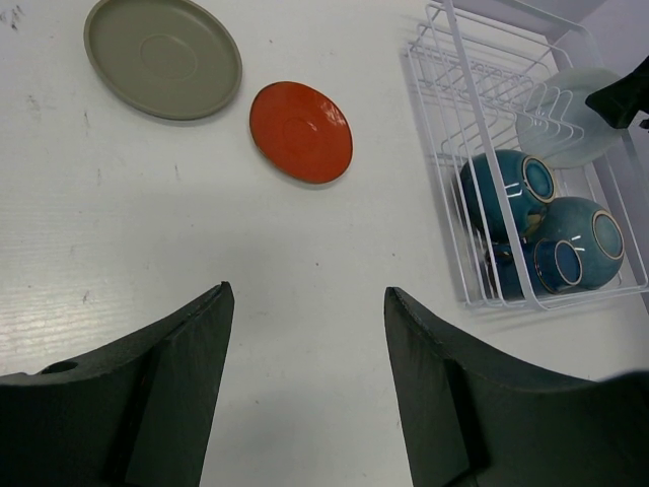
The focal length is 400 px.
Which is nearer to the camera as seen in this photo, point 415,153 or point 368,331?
point 368,331

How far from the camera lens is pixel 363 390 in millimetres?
391

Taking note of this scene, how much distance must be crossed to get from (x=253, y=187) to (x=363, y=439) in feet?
0.879

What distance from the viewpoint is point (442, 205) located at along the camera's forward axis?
513 millimetres

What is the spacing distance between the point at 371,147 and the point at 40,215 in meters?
0.347

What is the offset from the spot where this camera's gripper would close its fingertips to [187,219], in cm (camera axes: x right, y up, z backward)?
(-11.8, 4.2, -21.1)

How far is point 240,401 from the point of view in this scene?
0.337 m

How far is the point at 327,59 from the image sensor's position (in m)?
0.495

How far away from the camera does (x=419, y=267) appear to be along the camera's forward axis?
466 millimetres

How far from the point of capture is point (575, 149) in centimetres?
56.3

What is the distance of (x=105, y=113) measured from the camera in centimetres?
35.4

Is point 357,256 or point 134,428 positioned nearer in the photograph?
point 134,428

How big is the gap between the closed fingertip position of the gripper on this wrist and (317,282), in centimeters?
25.3

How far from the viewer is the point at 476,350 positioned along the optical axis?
0.086 m

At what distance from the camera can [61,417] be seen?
5.5cm

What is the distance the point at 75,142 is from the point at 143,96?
74 millimetres

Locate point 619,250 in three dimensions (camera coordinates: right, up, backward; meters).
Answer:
(0.384, -0.005, -0.509)

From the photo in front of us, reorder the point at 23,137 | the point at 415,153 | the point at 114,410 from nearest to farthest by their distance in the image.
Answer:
the point at 114,410
the point at 23,137
the point at 415,153

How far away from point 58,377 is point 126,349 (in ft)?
0.071

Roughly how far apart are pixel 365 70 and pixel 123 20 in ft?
0.941

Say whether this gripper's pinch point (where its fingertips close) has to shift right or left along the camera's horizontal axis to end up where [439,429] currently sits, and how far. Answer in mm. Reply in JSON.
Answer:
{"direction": "right", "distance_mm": 30}

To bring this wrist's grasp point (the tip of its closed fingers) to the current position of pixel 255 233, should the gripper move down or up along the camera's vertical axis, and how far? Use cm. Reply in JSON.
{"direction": "up", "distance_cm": 3.0}

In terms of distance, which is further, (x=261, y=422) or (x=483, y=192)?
(x=483, y=192)

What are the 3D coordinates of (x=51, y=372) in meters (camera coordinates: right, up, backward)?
(-0.050, -0.023, -0.072)

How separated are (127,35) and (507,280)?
0.476 meters

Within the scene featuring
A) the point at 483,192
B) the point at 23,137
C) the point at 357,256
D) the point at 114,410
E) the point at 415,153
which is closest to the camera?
the point at 114,410

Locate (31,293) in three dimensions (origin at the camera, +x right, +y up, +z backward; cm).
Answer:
(-21.7, -3.6, -29.3)
